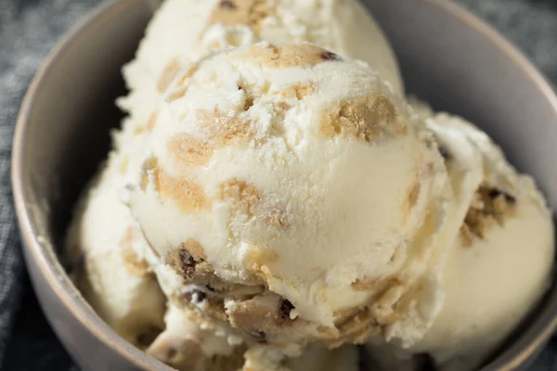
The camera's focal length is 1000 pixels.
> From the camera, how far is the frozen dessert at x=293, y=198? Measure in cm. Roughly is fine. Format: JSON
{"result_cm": 17}
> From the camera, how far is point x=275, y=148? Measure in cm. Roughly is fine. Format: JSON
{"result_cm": 17}
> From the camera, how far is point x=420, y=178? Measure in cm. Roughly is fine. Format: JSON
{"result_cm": 18}
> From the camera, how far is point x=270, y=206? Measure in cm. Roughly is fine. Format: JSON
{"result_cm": 17}
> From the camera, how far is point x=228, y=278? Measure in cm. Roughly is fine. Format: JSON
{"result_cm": 18}
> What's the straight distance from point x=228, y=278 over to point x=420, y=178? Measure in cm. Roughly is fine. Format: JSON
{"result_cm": 4}
